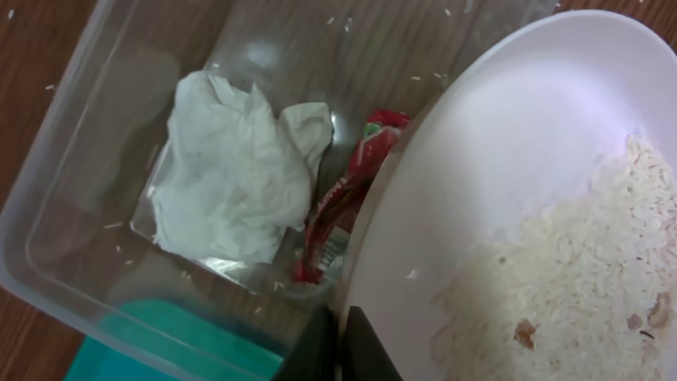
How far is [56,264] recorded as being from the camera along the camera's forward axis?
268mm

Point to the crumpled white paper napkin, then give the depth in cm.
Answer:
(233, 165), 22.6 cm

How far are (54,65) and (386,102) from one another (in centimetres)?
24.3

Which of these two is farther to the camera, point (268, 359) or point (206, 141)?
point (268, 359)

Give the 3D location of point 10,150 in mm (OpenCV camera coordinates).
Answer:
(-240, -30, 263)

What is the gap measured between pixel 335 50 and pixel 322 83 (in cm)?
2.6

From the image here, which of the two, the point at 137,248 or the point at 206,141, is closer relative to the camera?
the point at 206,141

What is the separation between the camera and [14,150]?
263 millimetres

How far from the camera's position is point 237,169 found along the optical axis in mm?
216

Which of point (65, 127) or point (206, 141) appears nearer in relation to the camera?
point (206, 141)

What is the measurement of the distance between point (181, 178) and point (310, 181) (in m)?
0.088

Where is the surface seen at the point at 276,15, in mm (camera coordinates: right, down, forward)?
(-45, -127, 263)

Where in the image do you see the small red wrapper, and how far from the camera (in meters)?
(345,199), 0.244 meters

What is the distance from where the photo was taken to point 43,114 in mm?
263

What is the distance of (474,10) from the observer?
0.877 feet

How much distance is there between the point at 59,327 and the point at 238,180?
19.3cm

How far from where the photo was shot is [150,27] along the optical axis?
26.1 cm

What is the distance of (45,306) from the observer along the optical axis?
16.8cm

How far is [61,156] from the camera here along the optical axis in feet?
0.866

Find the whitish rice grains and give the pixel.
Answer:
[565, 295]
